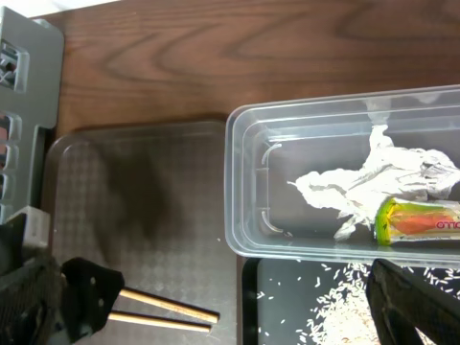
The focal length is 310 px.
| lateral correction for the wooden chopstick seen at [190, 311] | Left by 2.5 centimetres. |
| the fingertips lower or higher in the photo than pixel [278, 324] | Higher. |
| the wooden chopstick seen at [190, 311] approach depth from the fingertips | 19.3 centimetres. |
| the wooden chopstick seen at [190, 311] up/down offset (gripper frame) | Down by 23.3 centimetres. |
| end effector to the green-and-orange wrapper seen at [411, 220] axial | 17.1 centimetres. |
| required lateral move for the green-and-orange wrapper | Right. |
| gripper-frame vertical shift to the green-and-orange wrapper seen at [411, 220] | Down by 9.0 centimetres. |
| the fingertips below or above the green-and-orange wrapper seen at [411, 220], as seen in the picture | Below. |
